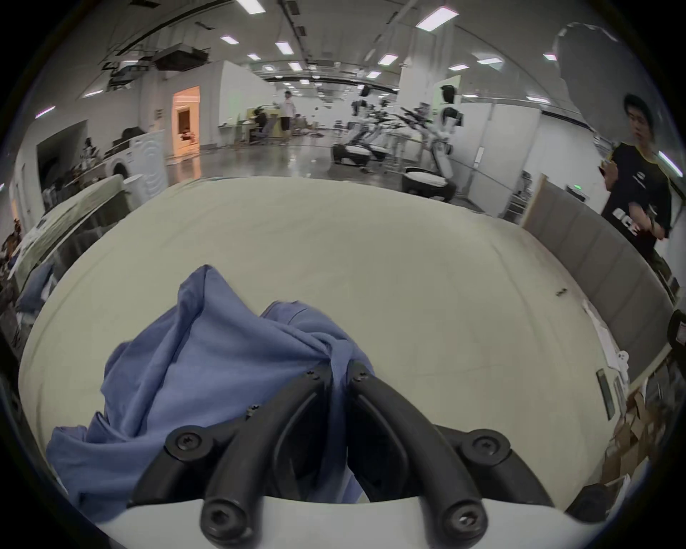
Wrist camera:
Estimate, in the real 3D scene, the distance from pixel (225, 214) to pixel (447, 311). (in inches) 21.8 inches
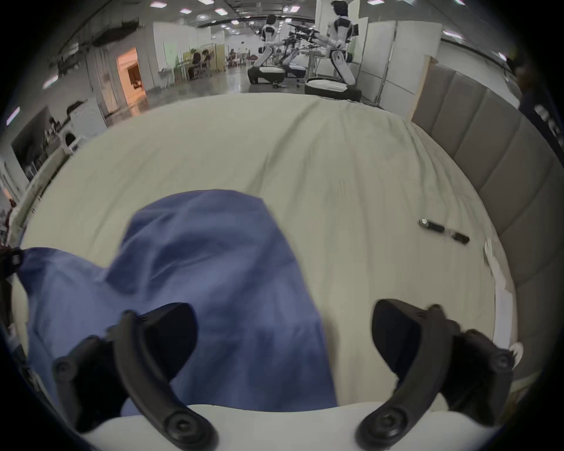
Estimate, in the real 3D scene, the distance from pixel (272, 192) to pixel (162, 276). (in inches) 5.8 inches
